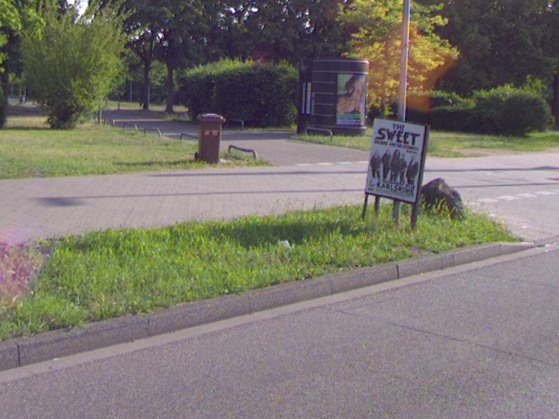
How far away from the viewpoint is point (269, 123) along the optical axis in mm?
32818

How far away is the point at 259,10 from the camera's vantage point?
165 ft

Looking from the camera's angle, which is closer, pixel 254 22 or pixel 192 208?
pixel 192 208

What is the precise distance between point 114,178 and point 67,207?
2.77 m

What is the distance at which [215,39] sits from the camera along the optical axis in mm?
48435

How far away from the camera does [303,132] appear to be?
84.3 feet

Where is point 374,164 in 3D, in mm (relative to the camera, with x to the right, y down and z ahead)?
(1078, -516, 9553)

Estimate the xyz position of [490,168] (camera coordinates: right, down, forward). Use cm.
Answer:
(428, -86, 1747)

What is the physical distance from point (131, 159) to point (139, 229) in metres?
7.36

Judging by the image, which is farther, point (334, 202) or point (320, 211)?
point (334, 202)

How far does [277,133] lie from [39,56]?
8692 mm

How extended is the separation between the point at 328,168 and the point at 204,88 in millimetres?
21625

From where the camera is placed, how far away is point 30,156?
1410cm

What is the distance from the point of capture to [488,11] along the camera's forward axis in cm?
5452

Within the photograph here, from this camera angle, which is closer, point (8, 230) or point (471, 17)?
point (8, 230)

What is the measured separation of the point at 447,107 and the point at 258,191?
31659 millimetres

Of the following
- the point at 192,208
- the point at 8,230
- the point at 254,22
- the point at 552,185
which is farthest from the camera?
the point at 254,22

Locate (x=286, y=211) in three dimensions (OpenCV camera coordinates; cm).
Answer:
(7, 1, 962)

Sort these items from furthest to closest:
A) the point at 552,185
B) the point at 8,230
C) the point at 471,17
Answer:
the point at 471,17
the point at 552,185
the point at 8,230

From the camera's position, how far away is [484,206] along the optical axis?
1136 cm

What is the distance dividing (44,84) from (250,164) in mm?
14127

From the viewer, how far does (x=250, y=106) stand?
32.2 meters

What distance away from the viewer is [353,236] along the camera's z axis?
8399 millimetres
